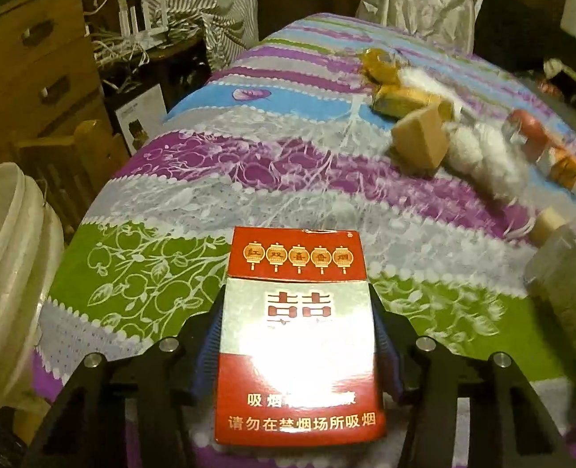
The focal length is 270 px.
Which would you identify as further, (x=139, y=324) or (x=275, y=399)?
(x=139, y=324)

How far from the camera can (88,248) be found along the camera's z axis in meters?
0.135

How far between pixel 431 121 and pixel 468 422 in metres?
0.212

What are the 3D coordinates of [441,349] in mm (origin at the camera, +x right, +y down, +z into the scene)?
(48, 37, 70)

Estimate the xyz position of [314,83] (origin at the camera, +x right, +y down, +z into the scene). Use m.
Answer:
(0.033, -0.192, 0.309)

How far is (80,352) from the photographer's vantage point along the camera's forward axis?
0.320 feet

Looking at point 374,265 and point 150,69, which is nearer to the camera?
point 374,265

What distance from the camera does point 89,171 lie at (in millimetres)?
213

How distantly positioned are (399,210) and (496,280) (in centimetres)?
8.3

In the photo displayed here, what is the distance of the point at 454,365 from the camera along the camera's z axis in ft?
0.204

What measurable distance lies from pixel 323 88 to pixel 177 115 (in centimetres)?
17.7

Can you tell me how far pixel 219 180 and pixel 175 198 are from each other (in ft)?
0.106

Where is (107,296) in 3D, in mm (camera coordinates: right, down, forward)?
(-93, 32, 115)

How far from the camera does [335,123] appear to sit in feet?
0.793

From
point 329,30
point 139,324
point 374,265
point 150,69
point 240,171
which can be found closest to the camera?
point 139,324

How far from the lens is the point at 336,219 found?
161 millimetres

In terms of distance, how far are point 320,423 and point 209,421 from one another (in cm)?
5.0

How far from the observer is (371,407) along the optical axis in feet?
0.239

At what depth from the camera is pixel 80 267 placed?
4.95 inches

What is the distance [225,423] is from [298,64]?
0.427 metres

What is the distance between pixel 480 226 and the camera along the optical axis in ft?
0.544

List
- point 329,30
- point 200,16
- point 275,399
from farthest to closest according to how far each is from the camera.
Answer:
point 200,16
point 329,30
point 275,399

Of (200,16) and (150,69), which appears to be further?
(200,16)
